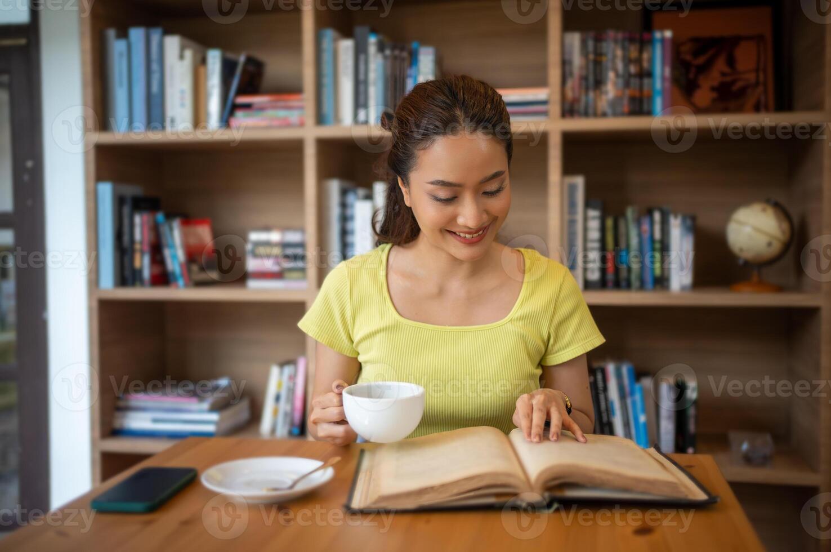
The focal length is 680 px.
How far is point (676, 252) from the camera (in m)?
1.966
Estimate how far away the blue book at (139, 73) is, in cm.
214.1
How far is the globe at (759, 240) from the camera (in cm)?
190.8
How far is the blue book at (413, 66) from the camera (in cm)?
201.8
